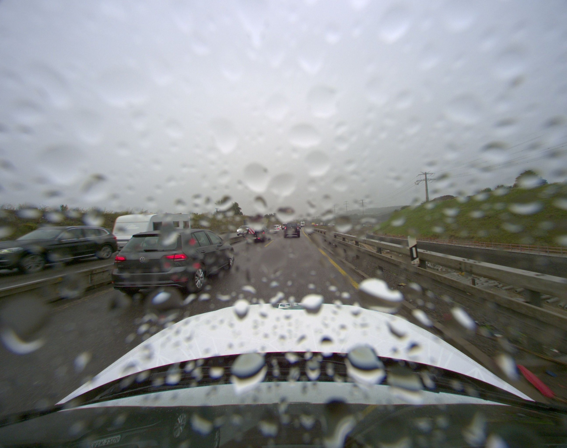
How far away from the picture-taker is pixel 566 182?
51052 millimetres

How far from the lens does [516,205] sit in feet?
175

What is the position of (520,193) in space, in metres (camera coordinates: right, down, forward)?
(67.18, -8.43, 61.13)

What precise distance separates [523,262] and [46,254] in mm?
58191

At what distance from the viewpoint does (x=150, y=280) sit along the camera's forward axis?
3.82 m

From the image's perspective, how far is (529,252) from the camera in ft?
118

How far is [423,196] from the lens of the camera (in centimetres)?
395

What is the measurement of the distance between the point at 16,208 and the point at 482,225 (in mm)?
83809

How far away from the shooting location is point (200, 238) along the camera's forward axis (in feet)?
18.0

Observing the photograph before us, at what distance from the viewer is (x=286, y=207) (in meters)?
22.5

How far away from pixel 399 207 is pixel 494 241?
199 feet

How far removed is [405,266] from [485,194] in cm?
10268

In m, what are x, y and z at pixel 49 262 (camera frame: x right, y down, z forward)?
(-9.21, 1.52, 8.22)

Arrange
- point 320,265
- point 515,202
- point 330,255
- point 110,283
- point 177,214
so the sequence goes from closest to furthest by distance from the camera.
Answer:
1. point 110,283
2. point 320,265
3. point 330,255
4. point 177,214
5. point 515,202

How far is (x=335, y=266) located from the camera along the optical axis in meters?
7.15

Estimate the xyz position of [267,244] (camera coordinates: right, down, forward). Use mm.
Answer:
(-1539, 1595, 16059)

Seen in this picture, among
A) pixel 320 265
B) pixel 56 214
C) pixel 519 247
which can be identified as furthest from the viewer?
pixel 519 247

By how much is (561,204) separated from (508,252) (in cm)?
1669

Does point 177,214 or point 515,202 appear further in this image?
point 515,202

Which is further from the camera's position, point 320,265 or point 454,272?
point 454,272

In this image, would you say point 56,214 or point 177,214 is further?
point 56,214

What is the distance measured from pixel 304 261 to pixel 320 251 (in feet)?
8.72

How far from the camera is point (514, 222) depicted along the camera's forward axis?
157 ft
